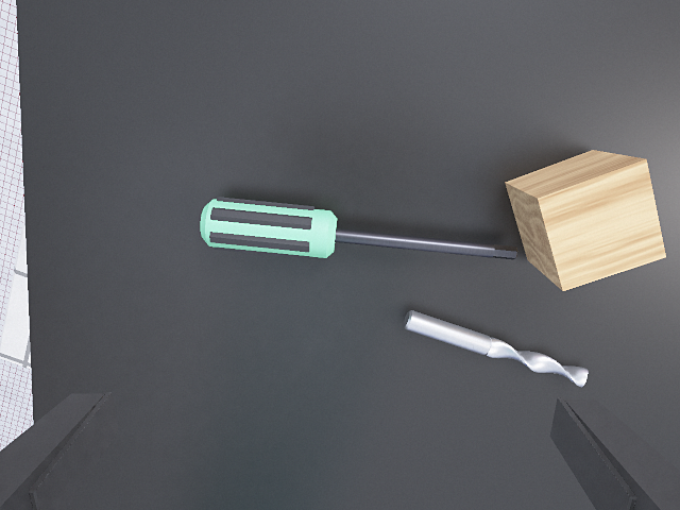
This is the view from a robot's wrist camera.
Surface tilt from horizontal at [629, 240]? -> 0°.
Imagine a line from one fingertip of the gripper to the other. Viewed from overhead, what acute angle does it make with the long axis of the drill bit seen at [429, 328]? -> 18°.
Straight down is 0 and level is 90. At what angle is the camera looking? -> 17°.
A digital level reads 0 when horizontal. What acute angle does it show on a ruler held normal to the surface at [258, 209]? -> 22°.
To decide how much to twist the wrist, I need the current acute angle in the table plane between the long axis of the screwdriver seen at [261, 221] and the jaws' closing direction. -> 5°.
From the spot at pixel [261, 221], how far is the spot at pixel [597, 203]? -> 0.126 m.
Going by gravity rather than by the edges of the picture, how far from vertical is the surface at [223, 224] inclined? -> 82°.
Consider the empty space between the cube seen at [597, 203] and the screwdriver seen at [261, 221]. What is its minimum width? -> 0.005 m.
